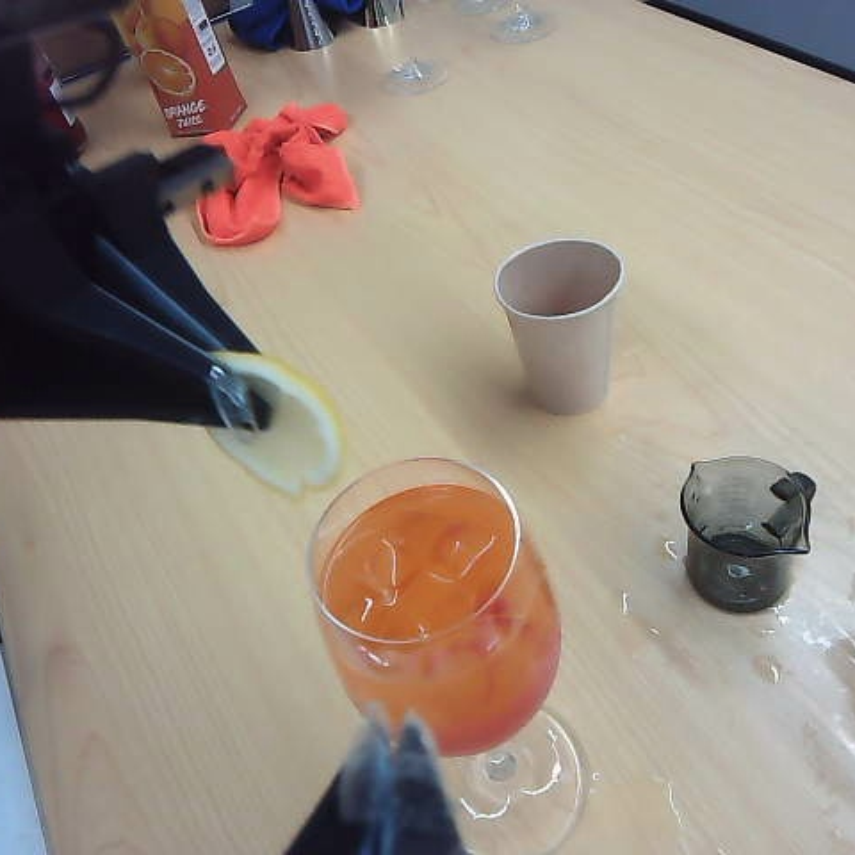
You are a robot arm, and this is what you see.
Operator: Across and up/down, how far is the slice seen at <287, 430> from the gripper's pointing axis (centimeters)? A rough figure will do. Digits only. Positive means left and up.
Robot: 4, -3
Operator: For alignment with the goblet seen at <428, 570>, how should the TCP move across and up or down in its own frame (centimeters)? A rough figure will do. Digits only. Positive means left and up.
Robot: 1, -9
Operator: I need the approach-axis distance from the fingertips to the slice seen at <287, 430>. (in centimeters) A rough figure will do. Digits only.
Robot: 12
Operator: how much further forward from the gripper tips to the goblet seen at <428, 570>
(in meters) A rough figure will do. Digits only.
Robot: 0.13
